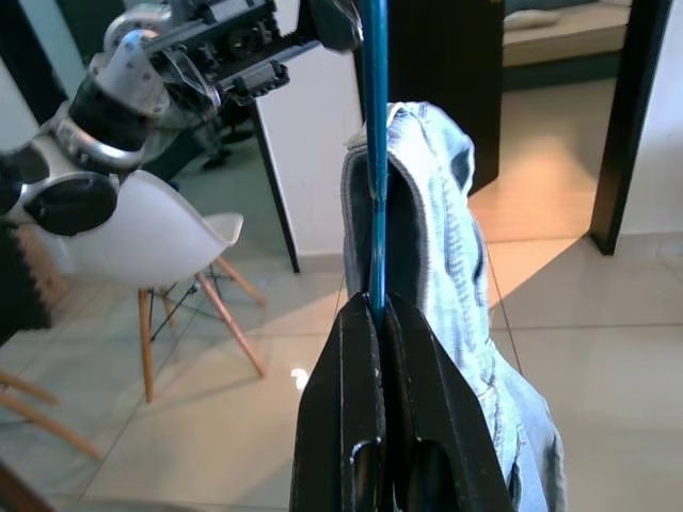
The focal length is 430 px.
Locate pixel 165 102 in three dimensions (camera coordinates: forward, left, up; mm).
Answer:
(325, 132, 110)

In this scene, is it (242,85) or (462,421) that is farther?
(242,85)

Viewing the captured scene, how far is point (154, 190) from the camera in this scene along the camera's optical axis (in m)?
0.890

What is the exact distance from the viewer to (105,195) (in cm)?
34.7

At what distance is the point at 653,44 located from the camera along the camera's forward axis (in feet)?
3.439

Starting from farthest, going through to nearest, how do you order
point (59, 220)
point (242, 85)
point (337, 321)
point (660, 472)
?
point (660, 472)
point (59, 220)
point (242, 85)
point (337, 321)

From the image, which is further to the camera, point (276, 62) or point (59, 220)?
point (59, 220)

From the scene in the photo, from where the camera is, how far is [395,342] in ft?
0.262

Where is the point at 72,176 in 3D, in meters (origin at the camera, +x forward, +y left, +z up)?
(0.326, 0.203, 0.055)

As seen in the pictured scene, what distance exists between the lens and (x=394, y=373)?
0.074m

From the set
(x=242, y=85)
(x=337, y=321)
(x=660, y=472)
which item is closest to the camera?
(x=337, y=321)

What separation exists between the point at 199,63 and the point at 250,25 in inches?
1.33

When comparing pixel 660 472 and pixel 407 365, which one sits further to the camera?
pixel 660 472

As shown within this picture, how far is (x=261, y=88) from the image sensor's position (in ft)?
0.813

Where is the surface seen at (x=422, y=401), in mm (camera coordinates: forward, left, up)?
(67, -12, -24)

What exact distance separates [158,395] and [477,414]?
126.9cm

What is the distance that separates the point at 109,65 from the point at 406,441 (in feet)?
1.081

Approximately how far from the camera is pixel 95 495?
3.220 ft

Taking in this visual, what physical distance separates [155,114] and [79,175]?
0.242 ft

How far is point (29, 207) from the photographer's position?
31.8 cm

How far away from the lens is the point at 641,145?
44.95 inches
